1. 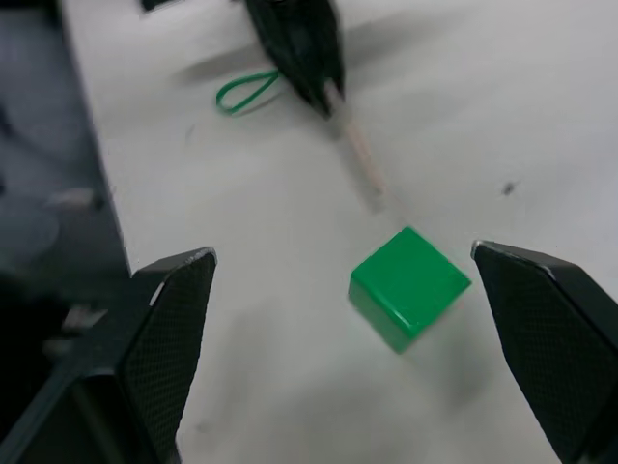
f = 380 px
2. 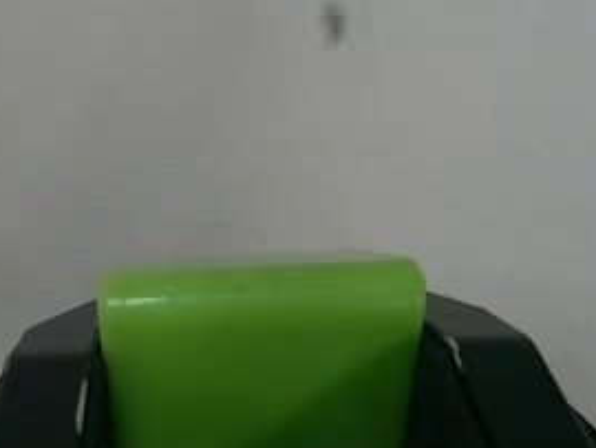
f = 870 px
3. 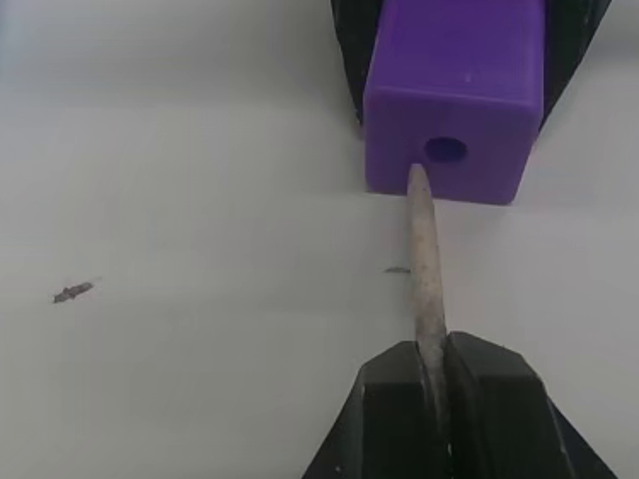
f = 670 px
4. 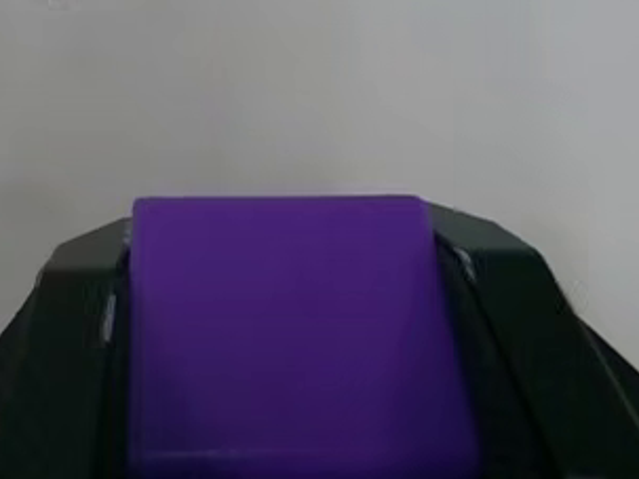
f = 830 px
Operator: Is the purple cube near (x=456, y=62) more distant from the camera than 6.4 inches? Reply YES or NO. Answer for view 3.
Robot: NO.
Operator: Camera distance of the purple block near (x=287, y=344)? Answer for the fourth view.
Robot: Approximately 2.9 inches.
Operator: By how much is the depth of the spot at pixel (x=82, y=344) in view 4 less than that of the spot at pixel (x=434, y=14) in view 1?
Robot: 6.5 inches.
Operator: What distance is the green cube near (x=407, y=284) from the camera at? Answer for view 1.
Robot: Approximately 4.8 inches.
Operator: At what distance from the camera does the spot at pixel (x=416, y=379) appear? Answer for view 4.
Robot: Approximately 2.9 inches.
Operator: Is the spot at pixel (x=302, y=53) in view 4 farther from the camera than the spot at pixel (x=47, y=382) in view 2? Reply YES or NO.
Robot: YES.
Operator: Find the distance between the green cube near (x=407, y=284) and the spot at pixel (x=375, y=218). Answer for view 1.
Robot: Approximately 1.9 inches.
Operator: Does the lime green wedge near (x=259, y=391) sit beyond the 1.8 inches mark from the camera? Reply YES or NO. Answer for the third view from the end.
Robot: YES.
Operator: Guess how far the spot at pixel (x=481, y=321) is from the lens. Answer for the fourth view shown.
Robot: Approximately 2.8 inches.
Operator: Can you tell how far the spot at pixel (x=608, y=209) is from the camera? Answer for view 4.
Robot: Approximately 5.2 inches.
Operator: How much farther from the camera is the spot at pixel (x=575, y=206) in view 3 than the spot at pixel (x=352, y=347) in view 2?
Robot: 1.8 inches.
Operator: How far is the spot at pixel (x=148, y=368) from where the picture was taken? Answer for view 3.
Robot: Approximately 4.7 inches.
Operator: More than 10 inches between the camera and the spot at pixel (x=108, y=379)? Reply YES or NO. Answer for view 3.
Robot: NO.
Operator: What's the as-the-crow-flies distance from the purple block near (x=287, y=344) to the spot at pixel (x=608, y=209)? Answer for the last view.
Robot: Approximately 3.0 inches.
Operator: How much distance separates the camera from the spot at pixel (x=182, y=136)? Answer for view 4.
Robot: Approximately 5.2 inches.
